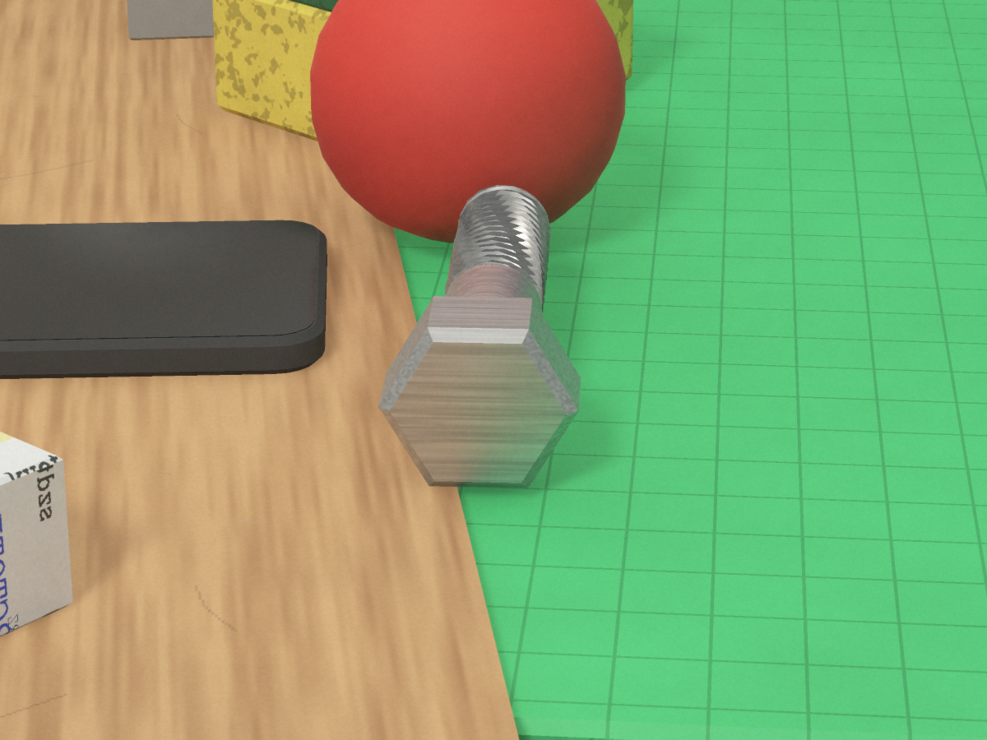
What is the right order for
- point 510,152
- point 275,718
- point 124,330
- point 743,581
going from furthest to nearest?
1. point 510,152
2. point 124,330
3. point 743,581
4. point 275,718

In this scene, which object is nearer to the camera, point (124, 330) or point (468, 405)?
point (468, 405)

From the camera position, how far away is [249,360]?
54.6cm

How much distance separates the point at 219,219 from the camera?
2.074 feet

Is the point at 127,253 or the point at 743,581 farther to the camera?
the point at 127,253

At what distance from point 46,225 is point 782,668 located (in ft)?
0.754

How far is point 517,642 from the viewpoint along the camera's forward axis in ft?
1.485

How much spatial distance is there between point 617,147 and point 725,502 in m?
0.204

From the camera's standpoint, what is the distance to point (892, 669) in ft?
1.457

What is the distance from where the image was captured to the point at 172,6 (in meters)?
0.764

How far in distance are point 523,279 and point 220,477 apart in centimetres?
7.3

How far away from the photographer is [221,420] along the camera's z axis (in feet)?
1.733

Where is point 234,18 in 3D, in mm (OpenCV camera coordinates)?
(-65, -88, 691)

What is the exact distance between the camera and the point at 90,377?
547mm

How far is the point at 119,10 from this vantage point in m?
0.796

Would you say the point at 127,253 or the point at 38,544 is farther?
the point at 127,253

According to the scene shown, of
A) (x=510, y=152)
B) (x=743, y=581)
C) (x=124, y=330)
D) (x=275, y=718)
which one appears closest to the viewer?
(x=275, y=718)

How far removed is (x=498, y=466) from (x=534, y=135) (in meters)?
0.111

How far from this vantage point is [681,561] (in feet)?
1.573

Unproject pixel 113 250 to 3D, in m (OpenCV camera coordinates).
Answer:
(-0.081, -0.026, 0.590)

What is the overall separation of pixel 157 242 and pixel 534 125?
0.280 ft

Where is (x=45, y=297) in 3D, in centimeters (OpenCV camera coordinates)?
(-9.2, -1.5, 56.5)

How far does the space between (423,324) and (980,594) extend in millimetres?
110
